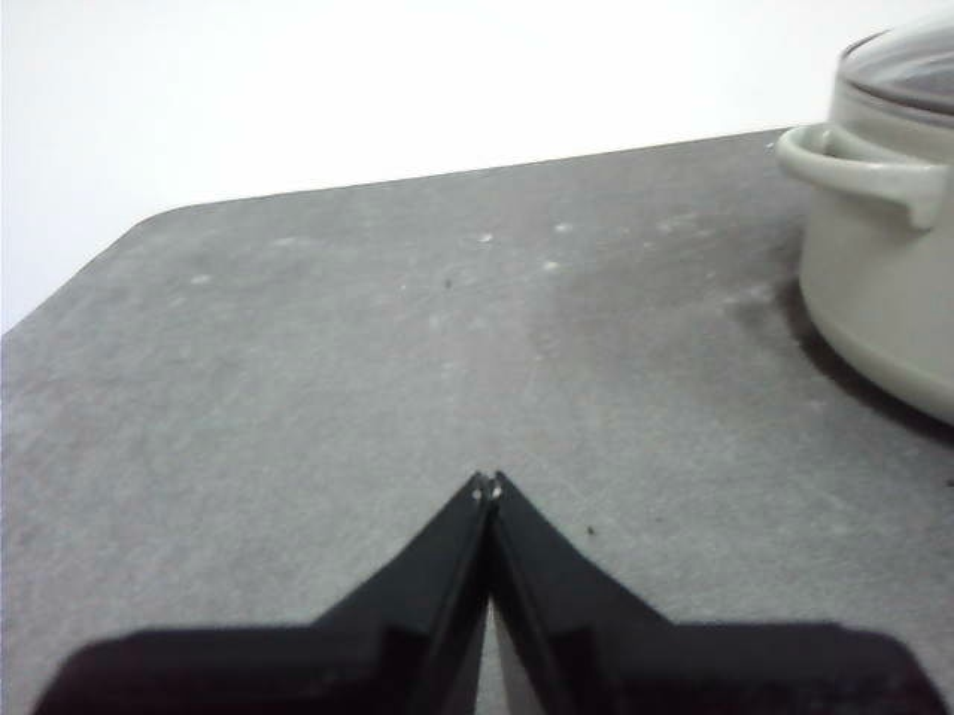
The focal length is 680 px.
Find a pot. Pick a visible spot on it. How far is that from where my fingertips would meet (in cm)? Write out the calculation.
Where the fingertips would meet: pixel (493, 520), depth: about 12.3 cm
Pot: pixel (895, 255), depth: about 27.3 cm
Ahead = object depth - fingertip depth = 27.3 - 12.3 = 15.0 cm
Right of the fingertips: about 16.2 cm
Down from the fingertips: about -7.1 cm
Straight-line distance = sqrt(ahead^2 + right^2 + down^2) = sqrt(15.0^2 + 16.2^2 + (-7.1)^2) = 23.2 cm
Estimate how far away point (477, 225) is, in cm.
58.8
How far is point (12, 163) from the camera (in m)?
0.723
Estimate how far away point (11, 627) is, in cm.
27.5
